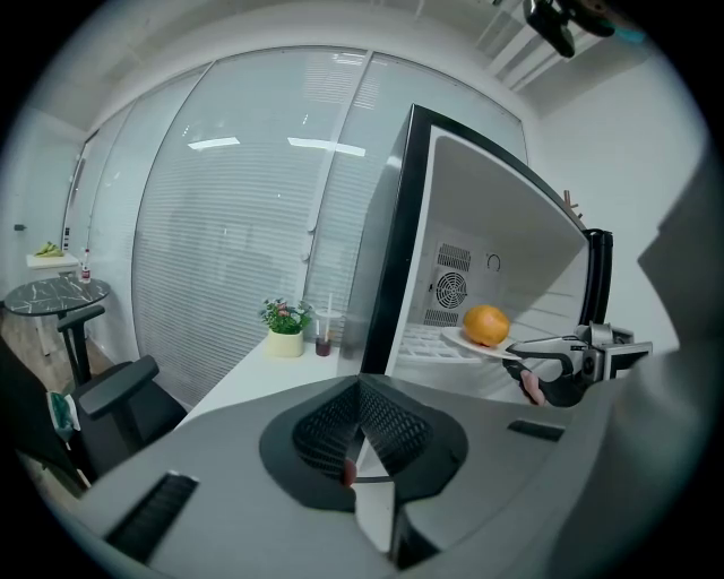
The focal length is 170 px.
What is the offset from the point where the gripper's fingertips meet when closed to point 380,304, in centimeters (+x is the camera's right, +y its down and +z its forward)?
(0.7, -4.1, 2.2)

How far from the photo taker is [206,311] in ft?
1.965

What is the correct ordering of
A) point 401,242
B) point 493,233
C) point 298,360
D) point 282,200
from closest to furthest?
1. point 401,242
2. point 493,233
3. point 298,360
4. point 282,200

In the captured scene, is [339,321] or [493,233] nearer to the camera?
[493,233]

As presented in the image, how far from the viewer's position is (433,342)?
0.245 m

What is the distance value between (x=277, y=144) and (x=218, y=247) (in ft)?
1.622

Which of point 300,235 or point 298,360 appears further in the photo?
point 300,235

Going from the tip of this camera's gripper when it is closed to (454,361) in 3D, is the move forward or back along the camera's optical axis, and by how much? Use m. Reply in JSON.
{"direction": "forward", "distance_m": 0.082}

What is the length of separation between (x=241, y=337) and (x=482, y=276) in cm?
88.2

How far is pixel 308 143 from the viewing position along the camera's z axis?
0.552 metres

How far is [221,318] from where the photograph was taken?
0.609m

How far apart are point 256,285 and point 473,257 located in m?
0.725

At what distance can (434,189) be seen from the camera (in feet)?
0.693

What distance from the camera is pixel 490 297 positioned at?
374 mm

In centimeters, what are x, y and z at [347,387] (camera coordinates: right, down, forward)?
(-0.8, 5.6, 9.0)

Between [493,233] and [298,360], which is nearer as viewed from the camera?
[493,233]

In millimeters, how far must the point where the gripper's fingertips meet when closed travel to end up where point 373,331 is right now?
31

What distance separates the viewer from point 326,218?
1.958ft

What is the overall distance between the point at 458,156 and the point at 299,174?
0.628 meters

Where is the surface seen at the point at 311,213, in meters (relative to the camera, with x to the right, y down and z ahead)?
(-0.182, -0.282, 0.586)

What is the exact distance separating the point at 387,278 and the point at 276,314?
0.475 meters

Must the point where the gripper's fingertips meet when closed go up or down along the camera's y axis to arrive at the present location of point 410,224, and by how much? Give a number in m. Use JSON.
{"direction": "up", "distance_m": 0.104}

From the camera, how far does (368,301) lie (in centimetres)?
16.0

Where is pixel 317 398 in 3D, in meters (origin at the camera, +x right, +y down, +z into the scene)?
(-0.022, 0.054, 0.075)

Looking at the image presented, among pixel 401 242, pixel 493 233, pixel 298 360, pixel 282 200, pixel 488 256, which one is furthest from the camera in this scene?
pixel 282 200

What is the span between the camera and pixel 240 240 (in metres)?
0.580

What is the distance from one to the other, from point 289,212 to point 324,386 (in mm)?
655
